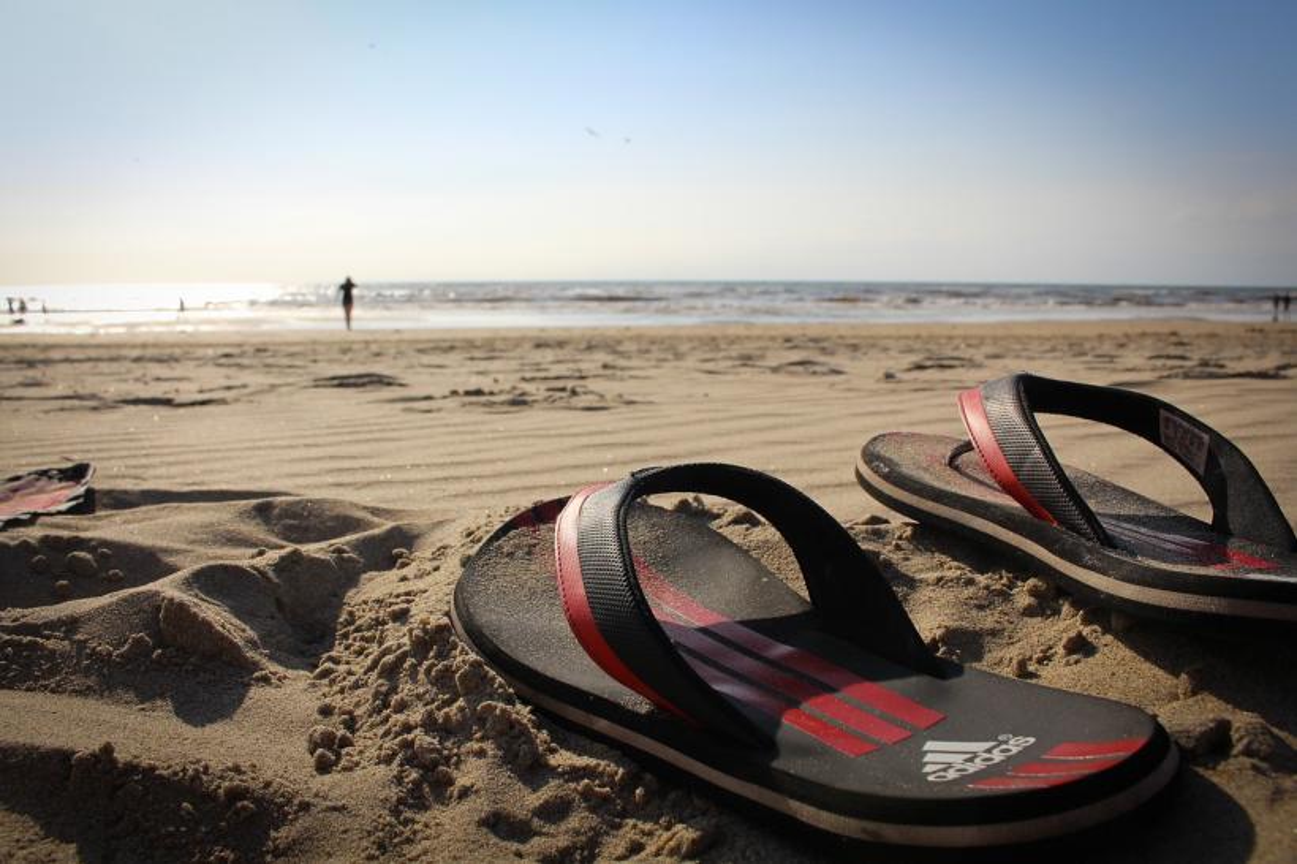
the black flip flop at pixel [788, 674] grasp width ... 95 millimeters.
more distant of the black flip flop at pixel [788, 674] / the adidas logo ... The black flip flop.
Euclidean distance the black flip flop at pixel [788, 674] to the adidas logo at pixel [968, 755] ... 81 millimeters.
